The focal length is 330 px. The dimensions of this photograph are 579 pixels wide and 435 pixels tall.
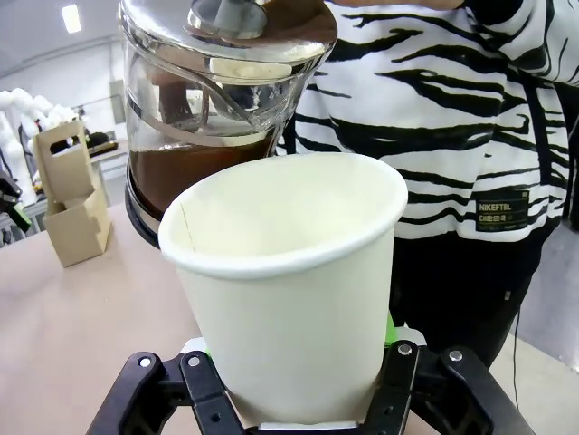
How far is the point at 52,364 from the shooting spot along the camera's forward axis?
10.13 inches

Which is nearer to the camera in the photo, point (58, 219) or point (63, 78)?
point (58, 219)

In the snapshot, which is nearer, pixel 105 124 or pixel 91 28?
pixel 91 28

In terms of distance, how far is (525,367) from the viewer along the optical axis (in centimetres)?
99.1

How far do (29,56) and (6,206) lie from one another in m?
5.795

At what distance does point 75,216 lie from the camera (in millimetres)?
445

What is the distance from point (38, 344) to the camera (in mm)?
283

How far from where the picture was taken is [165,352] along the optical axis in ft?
0.905

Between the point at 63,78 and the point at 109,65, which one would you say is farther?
the point at 109,65

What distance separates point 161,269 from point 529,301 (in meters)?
1.691

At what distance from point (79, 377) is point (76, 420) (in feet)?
0.177

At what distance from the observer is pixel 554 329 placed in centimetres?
110.5

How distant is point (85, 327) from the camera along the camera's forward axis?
0.315 meters

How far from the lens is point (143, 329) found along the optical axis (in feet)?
1.017

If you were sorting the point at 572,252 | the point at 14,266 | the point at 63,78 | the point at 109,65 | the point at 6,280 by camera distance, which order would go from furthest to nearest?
the point at 109,65, the point at 63,78, the point at 572,252, the point at 14,266, the point at 6,280

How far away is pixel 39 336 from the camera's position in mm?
297

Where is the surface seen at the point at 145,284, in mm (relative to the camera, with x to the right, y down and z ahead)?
(-186, 75, 393)

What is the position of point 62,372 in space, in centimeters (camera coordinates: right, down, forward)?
(-22.4, 14.5, 24.7)

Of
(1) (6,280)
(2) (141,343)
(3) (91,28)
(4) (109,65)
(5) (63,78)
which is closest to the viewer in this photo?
(2) (141,343)

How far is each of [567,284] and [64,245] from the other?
2138 millimetres

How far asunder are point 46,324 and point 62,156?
30.5 centimetres

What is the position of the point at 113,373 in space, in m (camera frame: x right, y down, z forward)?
(-0.162, 0.136, 0.251)

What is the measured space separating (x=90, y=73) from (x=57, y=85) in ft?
2.157
